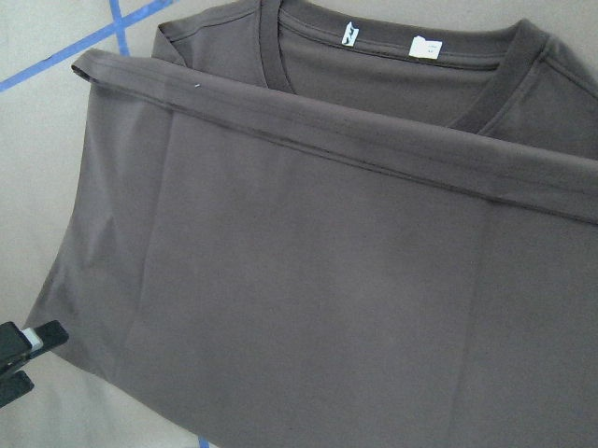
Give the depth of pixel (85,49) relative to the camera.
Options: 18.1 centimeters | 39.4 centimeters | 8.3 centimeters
39.4 centimeters
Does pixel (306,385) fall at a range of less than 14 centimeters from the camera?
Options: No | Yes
No
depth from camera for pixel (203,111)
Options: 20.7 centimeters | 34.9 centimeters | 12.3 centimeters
34.9 centimeters
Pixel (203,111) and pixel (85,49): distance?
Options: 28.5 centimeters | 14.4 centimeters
14.4 centimeters
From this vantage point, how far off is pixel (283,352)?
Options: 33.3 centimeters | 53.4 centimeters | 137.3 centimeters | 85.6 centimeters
33.3 centimeters
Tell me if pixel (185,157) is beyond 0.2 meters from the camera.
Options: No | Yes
Yes
